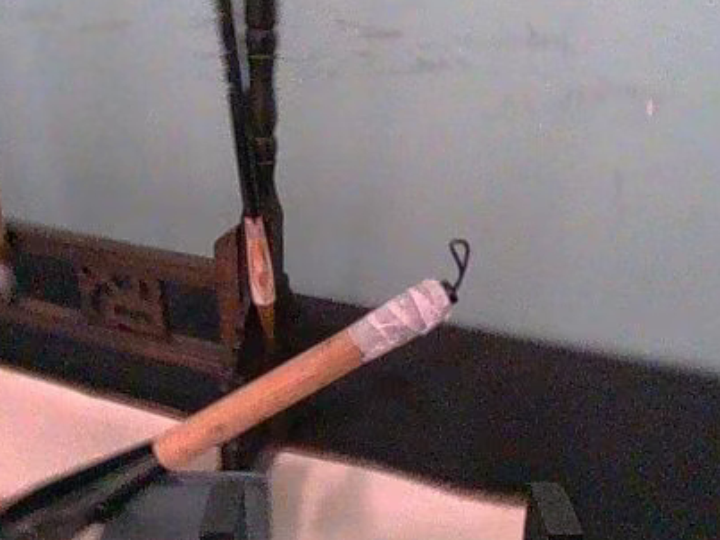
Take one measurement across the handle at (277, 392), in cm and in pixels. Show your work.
Physical span: about 11.4 cm
Edges: (161, 460), (446, 294)
Span in pixels = sqrt((446 - 161)^2 + (460 - 294)^2) = 330 px
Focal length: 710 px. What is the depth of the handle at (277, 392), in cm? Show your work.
Distance = focal length * physical span / span in pixels = 710 * 11.4 / 330 = 24.5 cm
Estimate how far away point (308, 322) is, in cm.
47.4
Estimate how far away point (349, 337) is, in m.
0.230
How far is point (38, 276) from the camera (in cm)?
37.2
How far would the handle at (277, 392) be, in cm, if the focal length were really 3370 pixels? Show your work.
Distance = focal length * physical span / span in pixels = 3370 * 11.4 / 330 = 116.4 cm
